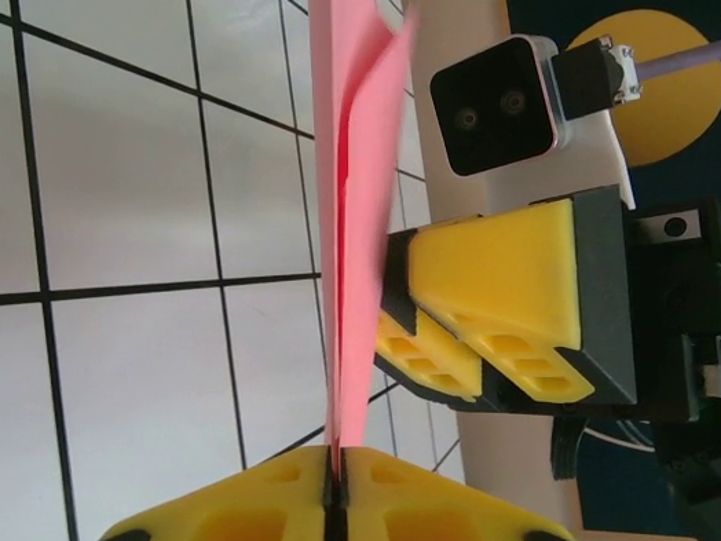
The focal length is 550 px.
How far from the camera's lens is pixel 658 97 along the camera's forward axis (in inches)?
24.46

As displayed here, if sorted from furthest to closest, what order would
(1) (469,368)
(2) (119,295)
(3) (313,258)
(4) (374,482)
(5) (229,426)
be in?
1. (3) (313,258)
2. (5) (229,426)
3. (2) (119,295)
4. (1) (469,368)
5. (4) (374,482)

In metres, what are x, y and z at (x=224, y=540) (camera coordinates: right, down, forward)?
(-0.018, 0.035, 0.069)

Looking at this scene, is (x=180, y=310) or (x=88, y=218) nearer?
(x=88, y=218)

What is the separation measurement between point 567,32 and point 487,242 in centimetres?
63.8

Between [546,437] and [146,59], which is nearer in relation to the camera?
[146,59]

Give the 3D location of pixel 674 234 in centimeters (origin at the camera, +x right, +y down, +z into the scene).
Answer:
(9.3, -1.1, 16.6)

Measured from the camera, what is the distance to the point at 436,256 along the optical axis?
0.12m

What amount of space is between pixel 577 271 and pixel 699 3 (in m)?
0.65

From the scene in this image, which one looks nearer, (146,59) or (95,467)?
(95,467)

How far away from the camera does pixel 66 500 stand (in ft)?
0.61

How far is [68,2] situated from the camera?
21.2 centimetres

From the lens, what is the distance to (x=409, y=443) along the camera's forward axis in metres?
0.49

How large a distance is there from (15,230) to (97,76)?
7.9 cm

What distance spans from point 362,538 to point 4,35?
0.21m

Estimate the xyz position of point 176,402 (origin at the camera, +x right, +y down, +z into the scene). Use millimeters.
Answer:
(-82, 59, 239)

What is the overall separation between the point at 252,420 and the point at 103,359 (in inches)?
3.98

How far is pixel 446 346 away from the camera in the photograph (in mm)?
154

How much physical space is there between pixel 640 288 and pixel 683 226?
0.074 ft

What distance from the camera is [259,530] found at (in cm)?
7.0

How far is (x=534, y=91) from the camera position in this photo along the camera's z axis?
187mm

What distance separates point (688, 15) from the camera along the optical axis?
61.0 cm

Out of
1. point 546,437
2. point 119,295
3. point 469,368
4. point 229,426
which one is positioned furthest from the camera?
point 546,437
